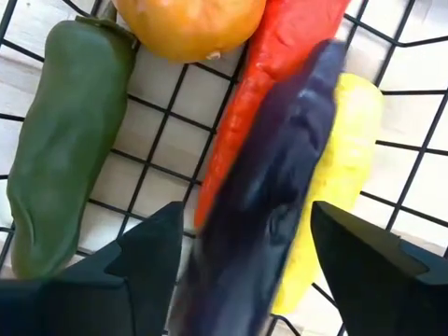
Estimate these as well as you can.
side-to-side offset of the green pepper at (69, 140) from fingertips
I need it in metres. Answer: My estimate is 0.074 metres left.
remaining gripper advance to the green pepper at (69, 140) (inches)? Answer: Approximately 0.9 inches.
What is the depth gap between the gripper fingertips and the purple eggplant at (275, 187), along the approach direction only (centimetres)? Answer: Approx. 0.8 centimetres.
